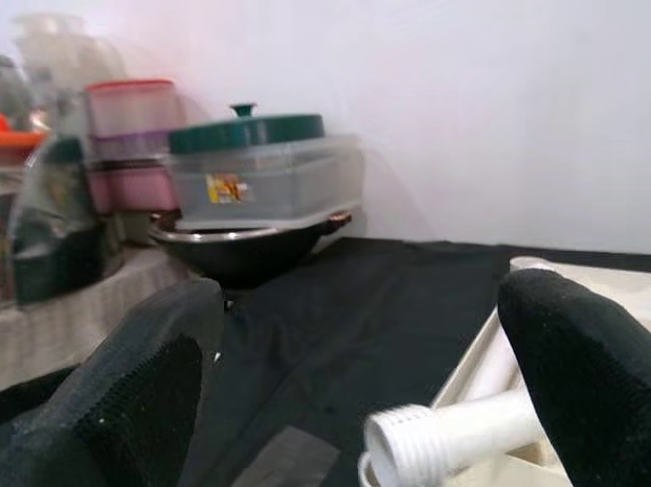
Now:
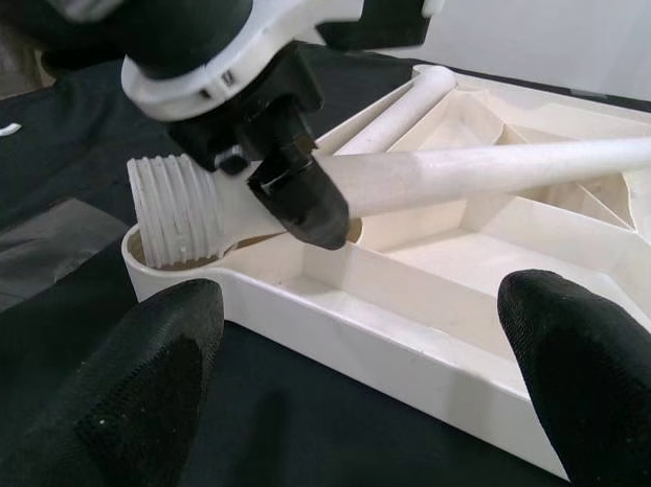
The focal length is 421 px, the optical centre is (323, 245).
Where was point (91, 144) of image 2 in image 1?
[281, 372]
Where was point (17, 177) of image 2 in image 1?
[239, 409]
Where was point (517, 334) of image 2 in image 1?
on the gripper
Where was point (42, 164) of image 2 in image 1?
[252, 395]
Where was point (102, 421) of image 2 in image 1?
on the gripper
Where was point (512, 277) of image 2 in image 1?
on the gripper
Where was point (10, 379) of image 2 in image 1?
out of view
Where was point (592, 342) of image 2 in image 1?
on the gripper
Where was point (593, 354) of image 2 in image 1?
on the gripper
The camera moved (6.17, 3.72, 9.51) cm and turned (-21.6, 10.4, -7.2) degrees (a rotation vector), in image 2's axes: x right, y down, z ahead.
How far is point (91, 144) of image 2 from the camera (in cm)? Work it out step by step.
Match in image 1: (281, 372)
Lens distortion: small
Corrected for the turn = (281, 372) rotated by (21.6, -10.4, 7.2) degrees = (198, 200)
Disparity in x = 198 - 91 = 107 px
Pixels from centre = 198 - 323 = -125 px
Depth = (focal length · move right - pixels from centre · move ahead) / disparity = (421 · 6.17 - (-125) · 9.51) / 107 = (2597.57 - (-1188.75)) / 107 = 3786.32 / 107 = 35.4 cm
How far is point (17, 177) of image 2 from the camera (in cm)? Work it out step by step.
Match in image 1: (239, 409)
Lens distortion: small
Corrected for the turn = (239, 409) rotated by (21.6, -10.4, 7.2) degrees = (153, 231)
Disparity in x = 153 - 17 = 136 px
Pixels from centre = 153 - 323 = -170 px
Depth = (focal length · move right - pixels from centre · move ahead) / disparity = (421 · 6.17 - (-170) · 9.51) / 136 = (2597.57 - (-1616.7)) / 136 = 4214.27 / 136 = 31.0 cm
